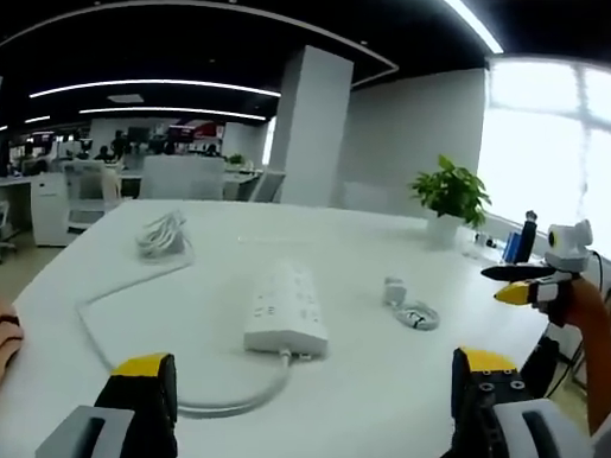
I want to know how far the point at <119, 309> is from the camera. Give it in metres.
0.26 m
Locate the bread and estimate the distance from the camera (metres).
no bread visible
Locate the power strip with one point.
<285, 310>
